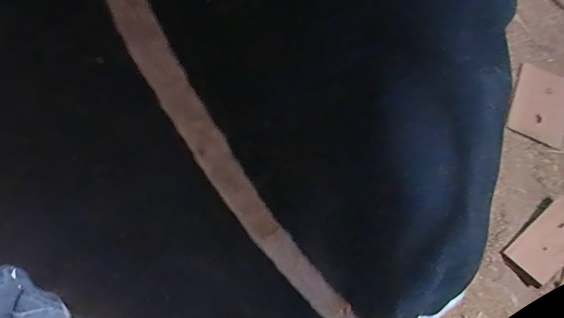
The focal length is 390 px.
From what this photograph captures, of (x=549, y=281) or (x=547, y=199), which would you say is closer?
(x=549, y=281)

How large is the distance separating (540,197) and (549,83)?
177mm

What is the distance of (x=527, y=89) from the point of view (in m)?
0.572

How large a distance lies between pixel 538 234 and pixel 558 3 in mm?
384

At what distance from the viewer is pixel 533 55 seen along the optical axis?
607 millimetres

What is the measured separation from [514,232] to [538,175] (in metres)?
0.106

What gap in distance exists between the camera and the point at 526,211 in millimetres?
510

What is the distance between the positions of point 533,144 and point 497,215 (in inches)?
5.07

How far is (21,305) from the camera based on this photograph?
1.053 feet

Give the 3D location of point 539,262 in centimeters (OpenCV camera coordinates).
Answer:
(30.4, 12.3, 46.4)

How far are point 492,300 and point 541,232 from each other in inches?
4.12

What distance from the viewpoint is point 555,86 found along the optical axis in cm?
57.5

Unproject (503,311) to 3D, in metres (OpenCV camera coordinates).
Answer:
(0.263, 0.180, 0.465)

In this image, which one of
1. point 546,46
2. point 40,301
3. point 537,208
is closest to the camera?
point 40,301

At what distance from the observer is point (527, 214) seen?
1.664 ft

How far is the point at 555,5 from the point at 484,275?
0.447m

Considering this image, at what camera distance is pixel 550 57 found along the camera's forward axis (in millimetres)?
599

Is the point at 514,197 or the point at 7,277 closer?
the point at 7,277

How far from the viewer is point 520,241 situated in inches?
18.94

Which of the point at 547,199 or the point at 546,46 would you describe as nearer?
the point at 547,199

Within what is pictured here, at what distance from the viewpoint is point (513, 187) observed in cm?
53.3

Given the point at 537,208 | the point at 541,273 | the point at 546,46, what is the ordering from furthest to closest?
1. the point at 546,46
2. the point at 537,208
3. the point at 541,273

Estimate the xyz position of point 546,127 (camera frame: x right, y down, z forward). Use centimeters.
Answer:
(37.8, -4.4, 55.9)
